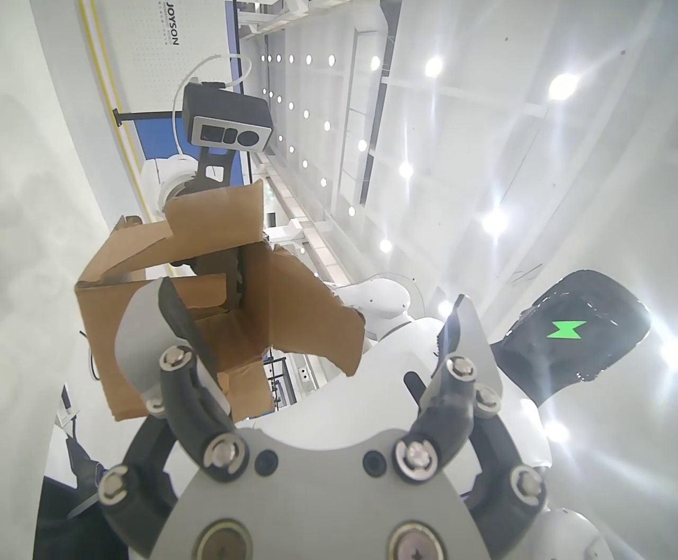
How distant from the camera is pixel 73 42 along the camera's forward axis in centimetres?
152.3

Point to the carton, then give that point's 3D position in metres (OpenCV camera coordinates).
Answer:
[222,228], at (-0.042, -0.023, 0.104)

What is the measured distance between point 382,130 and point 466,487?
234.37 inches

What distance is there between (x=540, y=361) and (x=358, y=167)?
596.9 cm

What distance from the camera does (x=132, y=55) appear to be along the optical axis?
1848 mm

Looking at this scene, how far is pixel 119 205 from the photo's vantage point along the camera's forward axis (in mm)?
2110

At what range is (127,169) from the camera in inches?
92.50

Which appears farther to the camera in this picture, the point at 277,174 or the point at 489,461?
the point at 277,174

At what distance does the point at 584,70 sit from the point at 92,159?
533.2 centimetres

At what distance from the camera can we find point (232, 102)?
0.632ft

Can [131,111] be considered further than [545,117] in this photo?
No

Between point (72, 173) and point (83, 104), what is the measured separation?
2.225m

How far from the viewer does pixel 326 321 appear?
123mm

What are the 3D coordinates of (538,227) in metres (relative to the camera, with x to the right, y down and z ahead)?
(3.310, -0.880, 3.758)

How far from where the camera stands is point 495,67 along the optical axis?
11.127ft

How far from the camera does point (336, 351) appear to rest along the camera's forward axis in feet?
0.404

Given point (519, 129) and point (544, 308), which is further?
point (519, 129)

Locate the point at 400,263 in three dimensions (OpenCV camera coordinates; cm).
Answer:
(163.5, -44.9, 543.4)
